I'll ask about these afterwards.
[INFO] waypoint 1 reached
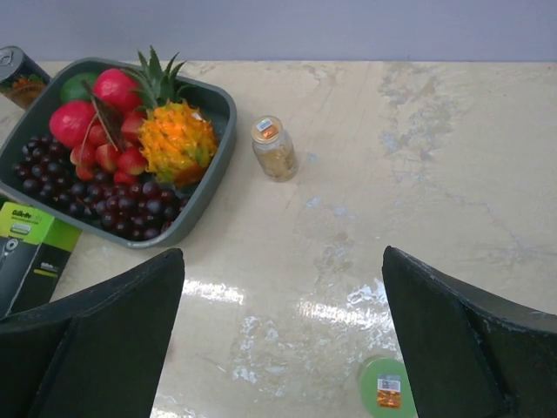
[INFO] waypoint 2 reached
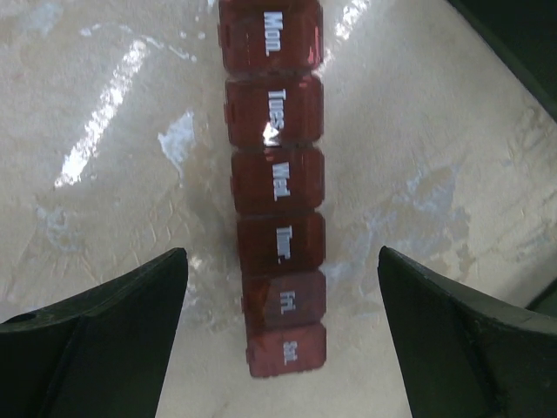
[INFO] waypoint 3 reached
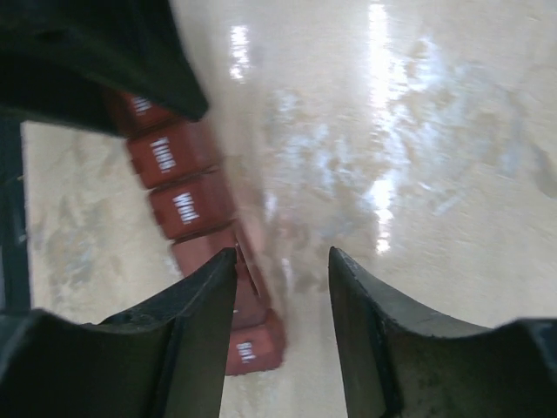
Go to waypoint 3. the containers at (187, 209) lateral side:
left
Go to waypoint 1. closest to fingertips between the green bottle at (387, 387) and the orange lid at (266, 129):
the green bottle
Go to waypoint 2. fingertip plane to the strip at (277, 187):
0.019 meters
